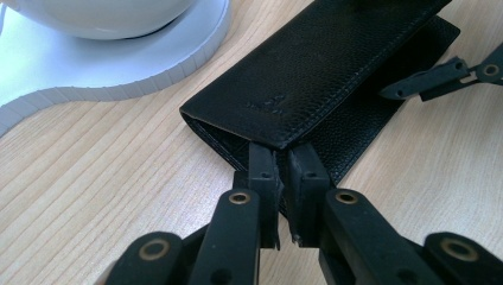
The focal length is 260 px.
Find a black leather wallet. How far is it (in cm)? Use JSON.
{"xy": [295, 95], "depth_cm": 11.1}
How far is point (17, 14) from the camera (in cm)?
18.8
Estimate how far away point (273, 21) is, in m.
0.205
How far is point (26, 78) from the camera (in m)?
0.165
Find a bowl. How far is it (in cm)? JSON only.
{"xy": [89, 19], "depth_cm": 13.2}
